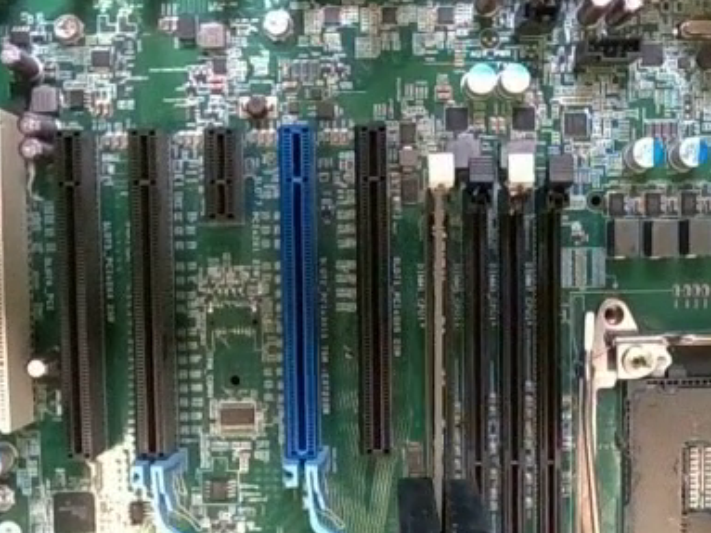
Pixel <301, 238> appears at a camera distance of 7.7 inches.
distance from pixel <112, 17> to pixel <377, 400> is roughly 5.0 inches
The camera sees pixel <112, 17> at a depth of 8.1 inches.
